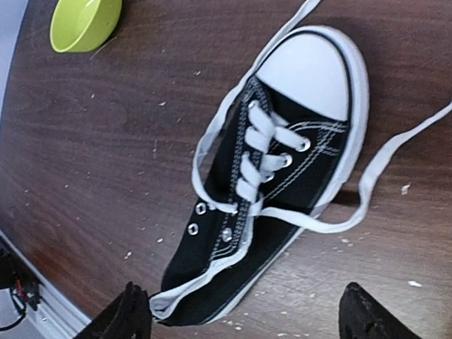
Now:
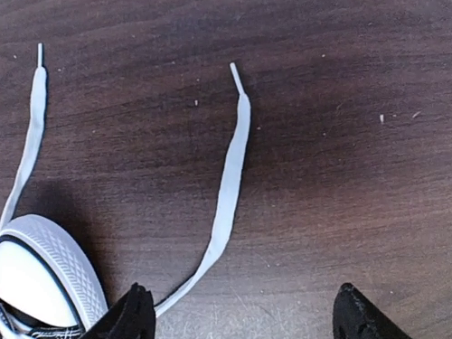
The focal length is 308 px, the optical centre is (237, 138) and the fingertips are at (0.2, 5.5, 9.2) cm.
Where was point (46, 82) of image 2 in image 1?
out of view
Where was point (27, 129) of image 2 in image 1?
out of view
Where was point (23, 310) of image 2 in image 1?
[295, 99]
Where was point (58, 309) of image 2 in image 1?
[337, 100]
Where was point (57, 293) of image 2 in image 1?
[343, 84]
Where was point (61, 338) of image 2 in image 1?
[324, 132]
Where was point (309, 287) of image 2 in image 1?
out of view
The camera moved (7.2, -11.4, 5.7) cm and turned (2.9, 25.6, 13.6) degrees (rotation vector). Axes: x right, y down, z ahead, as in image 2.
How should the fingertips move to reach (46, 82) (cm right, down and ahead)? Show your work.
Same point in image 1: out of view, so can't triangulate
Estimated depth: about 17.9 cm
Right of the camera: about -13.0 cm
Down from the camera: about -3.8 cm
Offset = (right, down, depth) - fingertips = (-13.0, -3.8, 17.9) - (0.2, 5.5, 9.2) = (-13.2, -9.3, 8.7) cm
Between the fingers? no
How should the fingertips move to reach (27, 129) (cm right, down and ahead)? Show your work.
Same point in image 1: out of view, so can't triangulate
Estimated depth: about 17.7 cm
Right of the camera: about -14.5 cm
Down from the camera: about -0.6 cm
Offset = (right, down, depth) - fingertips = (-14.5, -0.6, 17.7) - (0.2, 5.5, 9.2) = (-14.7, -6.1, 8.5) cm
Between the fingers? no
